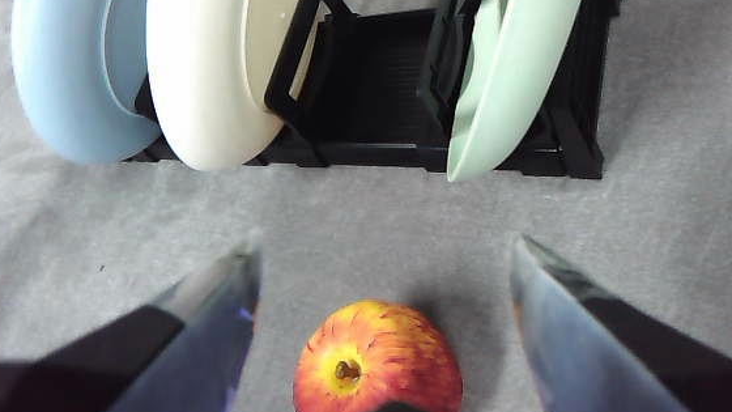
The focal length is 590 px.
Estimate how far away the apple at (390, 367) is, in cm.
26.6
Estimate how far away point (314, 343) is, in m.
0.273
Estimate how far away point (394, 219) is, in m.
0.356
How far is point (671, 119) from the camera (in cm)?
30.5
